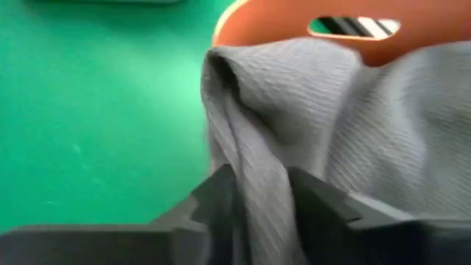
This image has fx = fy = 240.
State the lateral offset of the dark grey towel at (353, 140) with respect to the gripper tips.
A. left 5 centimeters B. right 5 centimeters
B
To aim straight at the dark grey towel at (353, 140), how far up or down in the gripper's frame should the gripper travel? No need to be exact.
up 1 centimeter
